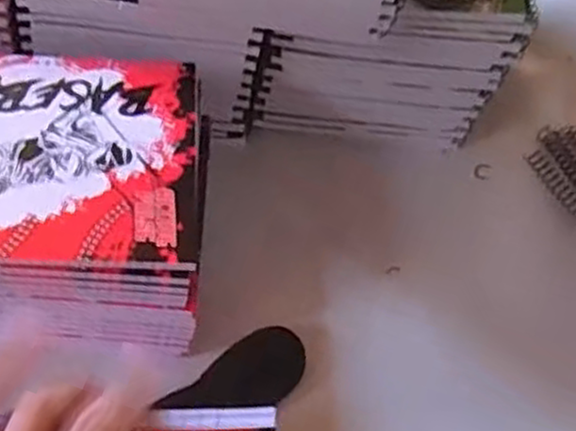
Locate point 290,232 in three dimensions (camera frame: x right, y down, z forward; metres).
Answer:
(0.001, 0.012, 0.509)

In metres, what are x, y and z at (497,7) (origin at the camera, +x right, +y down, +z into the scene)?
(0.130, -0.129, 0.490)

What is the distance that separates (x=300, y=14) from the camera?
1.501 feet

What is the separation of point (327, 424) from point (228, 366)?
0.110 m

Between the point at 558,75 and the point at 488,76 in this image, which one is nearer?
the point at 488,76

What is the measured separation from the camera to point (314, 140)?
22.11 inches

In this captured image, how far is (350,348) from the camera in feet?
1.522

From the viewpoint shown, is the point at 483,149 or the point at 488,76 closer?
the point at 488,76

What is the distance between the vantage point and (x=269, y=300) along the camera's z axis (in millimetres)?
474

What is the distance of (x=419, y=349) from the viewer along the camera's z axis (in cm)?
46.9

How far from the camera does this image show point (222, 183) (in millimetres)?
512

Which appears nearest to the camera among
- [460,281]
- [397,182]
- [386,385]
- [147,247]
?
[147,247]

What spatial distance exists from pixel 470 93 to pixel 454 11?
2.50 inches

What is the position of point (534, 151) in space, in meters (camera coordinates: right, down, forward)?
(0.177, -0.045, 0.559)

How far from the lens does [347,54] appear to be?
0.508m

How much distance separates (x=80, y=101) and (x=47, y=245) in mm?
102

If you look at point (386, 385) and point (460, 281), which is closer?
point (386, 385)

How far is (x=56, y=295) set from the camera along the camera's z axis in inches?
15.49

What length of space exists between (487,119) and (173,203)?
0.932 ft

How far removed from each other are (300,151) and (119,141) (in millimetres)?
163

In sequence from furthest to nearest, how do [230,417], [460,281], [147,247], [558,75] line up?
[558,75], [460,281], [147,247], [230,417]

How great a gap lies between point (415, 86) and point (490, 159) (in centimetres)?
8.6

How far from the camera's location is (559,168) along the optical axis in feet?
1.834
